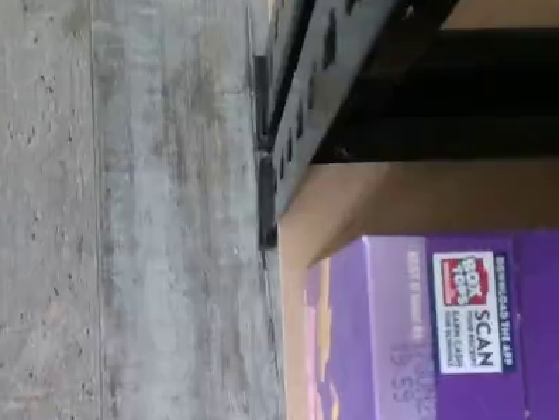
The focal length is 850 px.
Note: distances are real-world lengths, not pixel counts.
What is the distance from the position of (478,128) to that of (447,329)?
7.11 inches

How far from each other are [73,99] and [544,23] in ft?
0.79

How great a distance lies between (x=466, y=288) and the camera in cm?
17.7

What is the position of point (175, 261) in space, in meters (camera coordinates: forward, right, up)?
(0.447, -0.055, -0.027)

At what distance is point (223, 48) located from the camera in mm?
467

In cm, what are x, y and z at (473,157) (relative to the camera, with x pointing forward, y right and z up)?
(37.8, 8.6, 2.3)

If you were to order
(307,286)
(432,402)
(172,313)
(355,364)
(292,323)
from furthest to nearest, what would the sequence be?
(172,313) → (292,323) → (307,286) → (355,364) → (432,402)

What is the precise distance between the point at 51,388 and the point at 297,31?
0.25m

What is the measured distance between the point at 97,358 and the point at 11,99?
145 millimetres

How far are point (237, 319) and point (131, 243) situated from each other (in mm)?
69

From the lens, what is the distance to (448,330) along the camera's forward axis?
0.577 ft

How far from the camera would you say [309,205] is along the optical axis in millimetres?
383

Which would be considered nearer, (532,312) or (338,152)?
(532,312)

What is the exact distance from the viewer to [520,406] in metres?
0.17

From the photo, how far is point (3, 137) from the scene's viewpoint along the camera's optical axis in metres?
0.45

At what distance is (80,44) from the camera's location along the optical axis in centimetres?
45.9

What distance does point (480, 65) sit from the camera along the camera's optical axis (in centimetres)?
32.8

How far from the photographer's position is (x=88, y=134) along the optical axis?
453mm

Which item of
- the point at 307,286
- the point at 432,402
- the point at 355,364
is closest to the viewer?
the point at 432,402

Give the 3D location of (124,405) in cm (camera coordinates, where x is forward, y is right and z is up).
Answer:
(43.4, -7.9, -10.0)

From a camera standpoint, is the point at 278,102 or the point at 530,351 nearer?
the point at 530,351

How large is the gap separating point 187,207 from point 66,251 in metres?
0.07

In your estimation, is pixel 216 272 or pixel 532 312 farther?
pixel 216 272
